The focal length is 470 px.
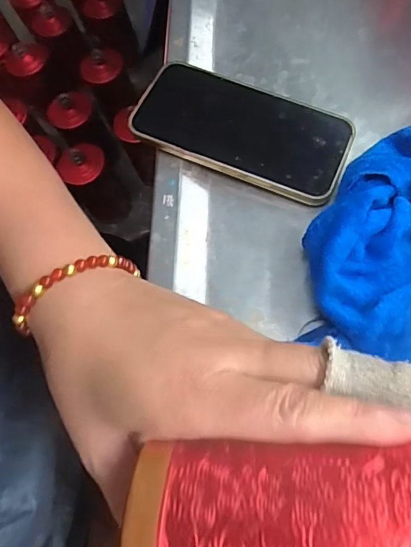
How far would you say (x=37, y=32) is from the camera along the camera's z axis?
98.3 centimetres

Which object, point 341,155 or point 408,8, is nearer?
point 341,155

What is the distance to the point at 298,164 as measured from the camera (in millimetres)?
330

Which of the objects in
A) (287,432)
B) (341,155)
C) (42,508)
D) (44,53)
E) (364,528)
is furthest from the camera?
(44,53)

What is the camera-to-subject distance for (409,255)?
12.00 inches

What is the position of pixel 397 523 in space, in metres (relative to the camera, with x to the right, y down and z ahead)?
(0.060, 0.076, 0.151)

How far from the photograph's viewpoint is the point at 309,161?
33.0 cm

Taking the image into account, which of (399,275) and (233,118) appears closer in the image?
(399,275)

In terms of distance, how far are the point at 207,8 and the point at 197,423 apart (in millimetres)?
362

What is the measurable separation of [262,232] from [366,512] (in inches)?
7.99

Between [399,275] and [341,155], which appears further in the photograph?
[341,155]

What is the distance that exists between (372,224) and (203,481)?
0.179m

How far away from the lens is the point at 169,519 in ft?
0.567

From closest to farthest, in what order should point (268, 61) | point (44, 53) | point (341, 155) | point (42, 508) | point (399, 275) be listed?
point (42, 508) < point (399, 275) < point (341, 155) < point (268, 61) < point (44, 53)

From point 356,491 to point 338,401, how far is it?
0.097ft

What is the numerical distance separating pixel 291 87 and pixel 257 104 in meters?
0.044

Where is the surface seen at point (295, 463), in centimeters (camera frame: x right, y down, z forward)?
(3.3, 6.6, 17.2)

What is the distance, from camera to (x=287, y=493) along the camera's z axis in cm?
16.5

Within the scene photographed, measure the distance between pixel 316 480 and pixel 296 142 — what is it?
24.1 centimetres

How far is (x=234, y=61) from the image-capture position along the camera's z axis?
15.04 inches

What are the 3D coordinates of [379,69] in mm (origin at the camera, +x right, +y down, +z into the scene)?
(144, -168, 365)

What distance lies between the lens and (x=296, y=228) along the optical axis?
327 mm

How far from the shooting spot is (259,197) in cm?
34.4
